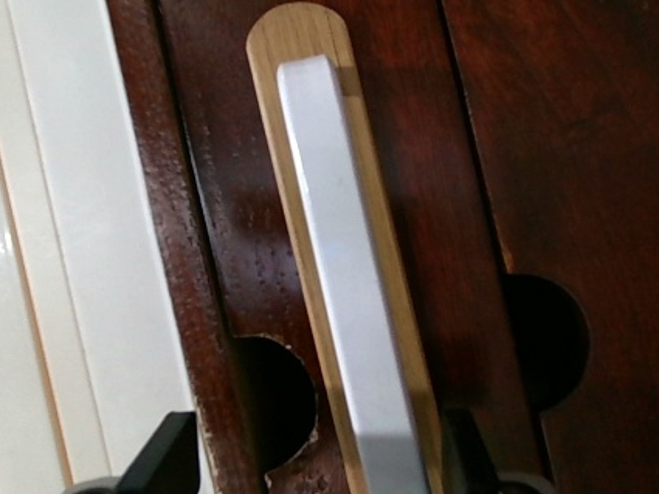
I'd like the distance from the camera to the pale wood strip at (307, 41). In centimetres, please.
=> Roughly 16.7 cm.
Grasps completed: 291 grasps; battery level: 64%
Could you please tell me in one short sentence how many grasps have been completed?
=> 291 grasps have been completed.
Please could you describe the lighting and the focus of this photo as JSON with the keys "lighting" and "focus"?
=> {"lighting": "uneven, with bright pale areas on the left and dim areas on the right", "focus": "slightly soft"}
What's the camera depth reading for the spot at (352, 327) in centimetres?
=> Roughly 14.3 cm.
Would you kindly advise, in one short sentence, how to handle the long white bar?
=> Close the gripper gently across its narrow width, taking care not to scrape the surface around it.
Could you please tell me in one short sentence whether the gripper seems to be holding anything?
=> The gripper does not appear to be holding anything, as its dark fingers look spread apart at the bottom of the view.
